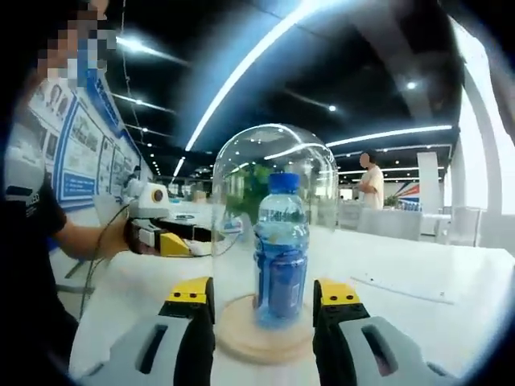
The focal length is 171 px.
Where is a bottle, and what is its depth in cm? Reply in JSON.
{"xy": [280, 251], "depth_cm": 18.1}
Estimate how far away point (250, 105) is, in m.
3.056
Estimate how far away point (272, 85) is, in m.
2.453
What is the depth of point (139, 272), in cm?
29.7
